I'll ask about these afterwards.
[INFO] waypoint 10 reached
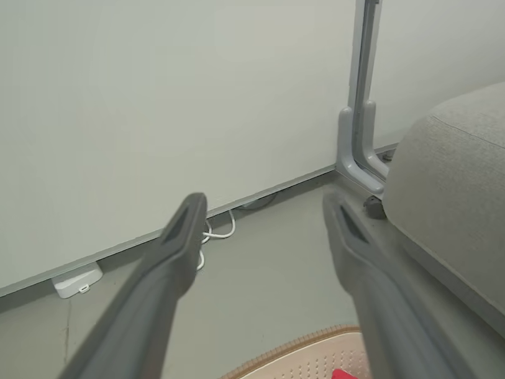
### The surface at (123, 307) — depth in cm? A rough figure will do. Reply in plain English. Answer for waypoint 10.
7 cm, roughly.

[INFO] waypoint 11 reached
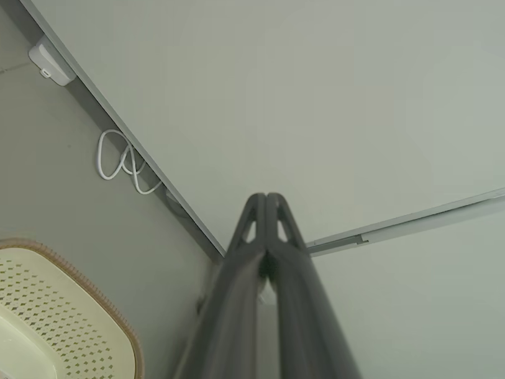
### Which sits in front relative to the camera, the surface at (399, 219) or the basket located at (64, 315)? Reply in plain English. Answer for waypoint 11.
Looks like the basket located at (64, 315).

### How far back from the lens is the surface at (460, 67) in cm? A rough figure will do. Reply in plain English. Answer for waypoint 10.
Close to 85 cm.

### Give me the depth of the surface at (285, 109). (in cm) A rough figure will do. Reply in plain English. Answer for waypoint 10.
Roughly 68 cm from the viewpoint.

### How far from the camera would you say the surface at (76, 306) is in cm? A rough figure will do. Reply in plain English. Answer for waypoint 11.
Estimated at 45 cm.

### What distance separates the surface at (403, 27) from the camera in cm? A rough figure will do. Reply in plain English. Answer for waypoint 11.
Estimated at 55 cm.

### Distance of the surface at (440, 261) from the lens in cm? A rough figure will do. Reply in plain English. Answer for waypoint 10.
Close to 49 cm.

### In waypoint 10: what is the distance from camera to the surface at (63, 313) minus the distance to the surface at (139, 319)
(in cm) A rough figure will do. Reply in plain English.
59 cm farther.

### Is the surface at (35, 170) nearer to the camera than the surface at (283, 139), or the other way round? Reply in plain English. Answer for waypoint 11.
It looks like the surface at (35, 170) is nearer.

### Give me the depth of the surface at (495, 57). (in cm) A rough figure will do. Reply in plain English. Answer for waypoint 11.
Roughly 56 cm from the viewpoint.

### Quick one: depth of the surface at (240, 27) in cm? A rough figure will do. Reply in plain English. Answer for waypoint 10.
The surface at (240, 27) sits about 55 cm away.

